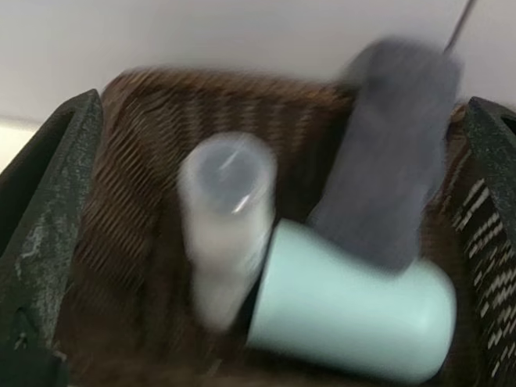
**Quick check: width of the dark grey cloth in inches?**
2.3 inches

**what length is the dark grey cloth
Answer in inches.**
5.1 inches

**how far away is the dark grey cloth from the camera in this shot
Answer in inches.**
11.0 inches

